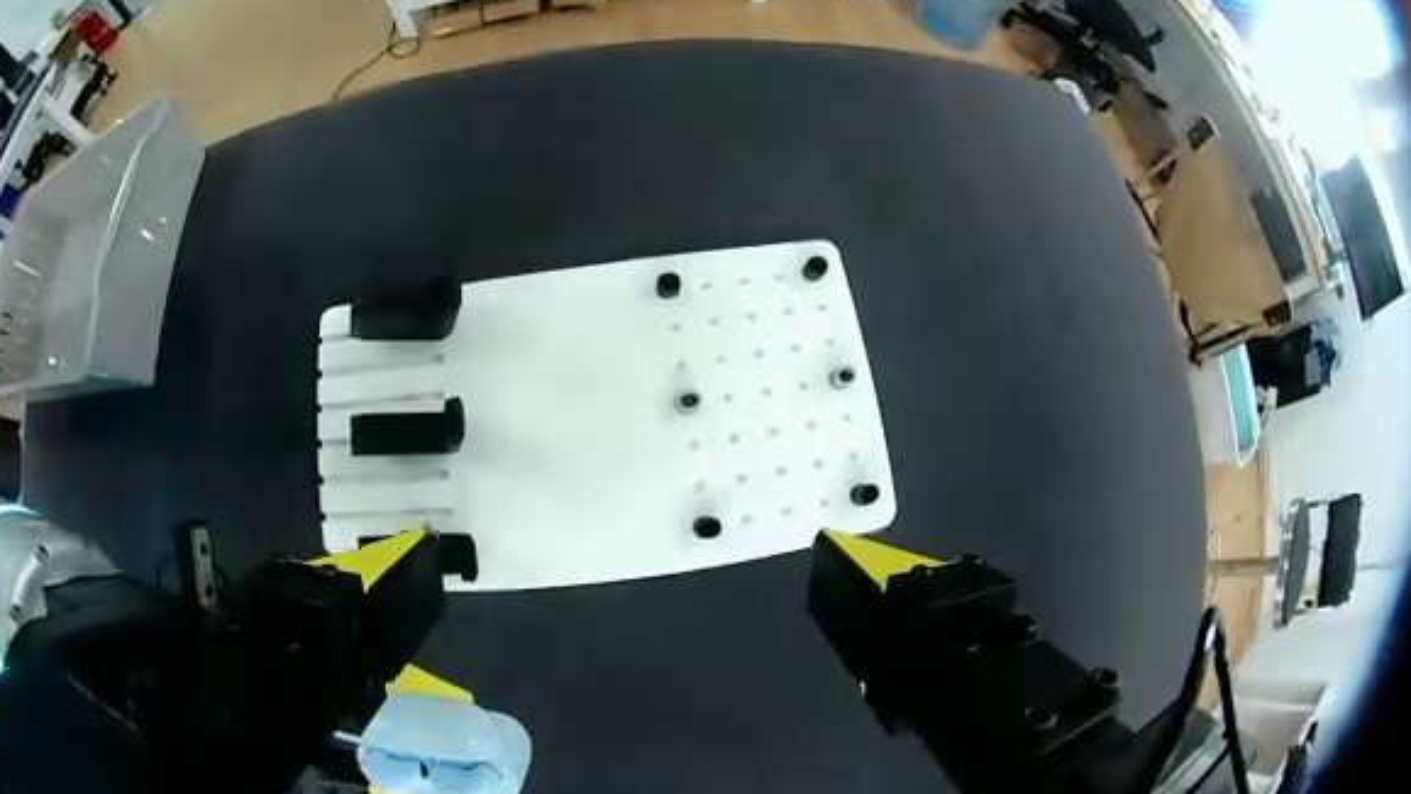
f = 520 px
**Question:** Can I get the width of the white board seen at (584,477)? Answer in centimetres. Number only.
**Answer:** 15.7

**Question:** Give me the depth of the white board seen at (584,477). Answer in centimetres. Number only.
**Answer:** 23.7

